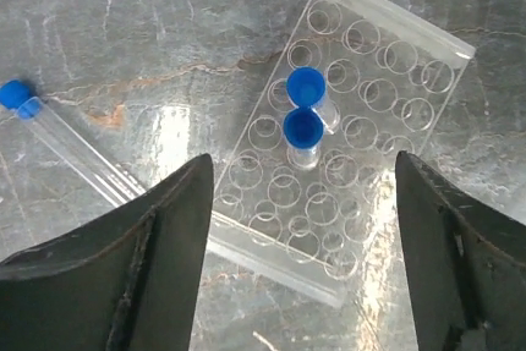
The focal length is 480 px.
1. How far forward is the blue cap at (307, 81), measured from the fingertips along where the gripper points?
2.6cm
